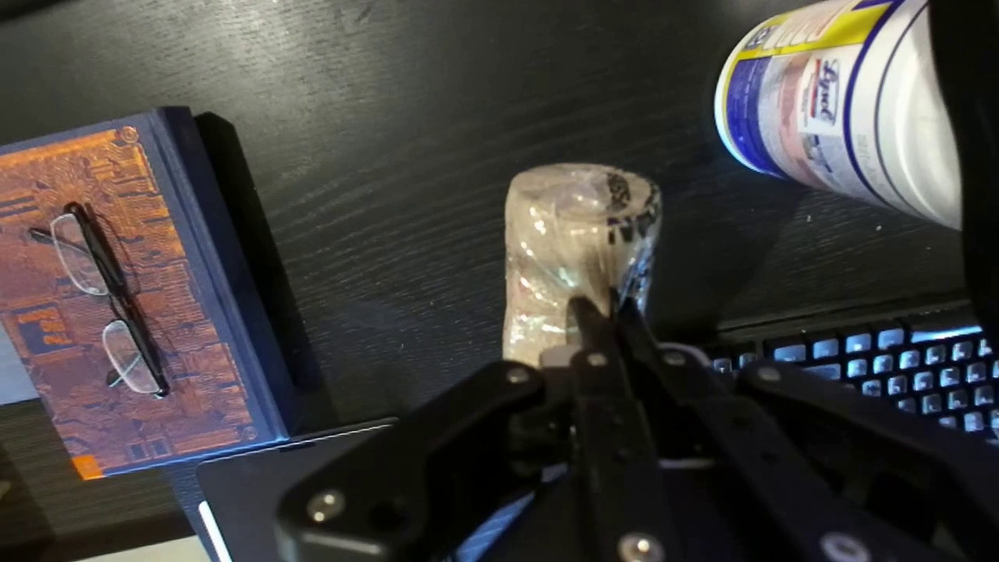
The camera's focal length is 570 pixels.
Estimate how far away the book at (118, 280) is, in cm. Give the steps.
Physical span ≈ 22.9 cm
Edge pixels: (64, 133), (185, 461)
Span in the image = √((185 − 64)² + (461 − 133)²) = 350 px
Distance = focal length × physical span ÷ span in the image = 570 × 22.9 ÷ 350 = 37.3 cm
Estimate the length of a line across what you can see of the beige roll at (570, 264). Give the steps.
Physical span ≈ 4.6 cm
Edge pixels: (505, 263), (650, 266)
Span in the image = √((650 − 505)² + (266 − 263)²) = 145 px
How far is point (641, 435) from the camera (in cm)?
9.5
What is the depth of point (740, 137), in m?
0.363
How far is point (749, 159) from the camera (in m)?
0.377
